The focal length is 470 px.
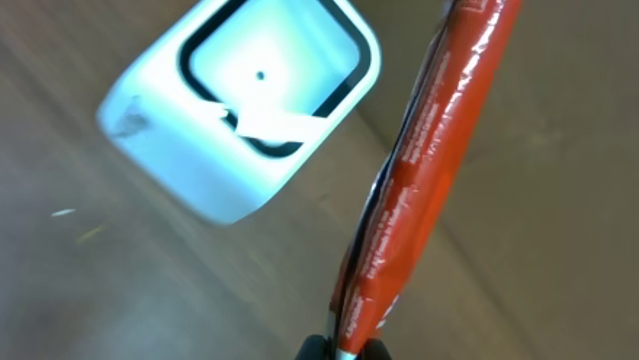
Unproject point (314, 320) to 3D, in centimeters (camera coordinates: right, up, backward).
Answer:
(-0.3, -8.9, -29.6)

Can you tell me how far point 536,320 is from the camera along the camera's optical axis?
0.37 meters

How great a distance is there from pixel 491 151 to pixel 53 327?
10.45 inches

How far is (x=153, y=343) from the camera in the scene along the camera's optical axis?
24.6 cm

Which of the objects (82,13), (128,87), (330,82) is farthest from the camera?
(82,13)

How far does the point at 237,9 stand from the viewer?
0.23m

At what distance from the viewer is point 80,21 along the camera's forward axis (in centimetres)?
26.4

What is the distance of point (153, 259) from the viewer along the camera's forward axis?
0.838ft

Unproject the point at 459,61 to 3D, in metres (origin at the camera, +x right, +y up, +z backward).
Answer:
(0.021, 0.017, -0.068)

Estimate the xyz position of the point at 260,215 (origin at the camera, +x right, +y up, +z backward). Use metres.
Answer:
(-0.036, -0.022, -0.295)

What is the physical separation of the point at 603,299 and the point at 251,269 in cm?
24.3

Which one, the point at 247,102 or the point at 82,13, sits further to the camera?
the point at 82,13

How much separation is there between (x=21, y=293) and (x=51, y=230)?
3.1 cm

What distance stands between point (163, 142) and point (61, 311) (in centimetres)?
9.3

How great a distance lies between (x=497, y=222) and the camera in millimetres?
338

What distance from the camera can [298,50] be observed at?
0.24m

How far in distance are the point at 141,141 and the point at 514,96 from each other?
0.21 m

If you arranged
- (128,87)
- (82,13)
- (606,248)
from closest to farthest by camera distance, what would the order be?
(128,87), (82,13), (606,248)

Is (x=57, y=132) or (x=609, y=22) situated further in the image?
(x=57, y=132)

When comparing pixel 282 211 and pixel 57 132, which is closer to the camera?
pixel 57 132

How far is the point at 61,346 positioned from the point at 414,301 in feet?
0.74

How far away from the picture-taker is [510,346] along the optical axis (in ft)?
1.27

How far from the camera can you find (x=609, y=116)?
240 millimetres
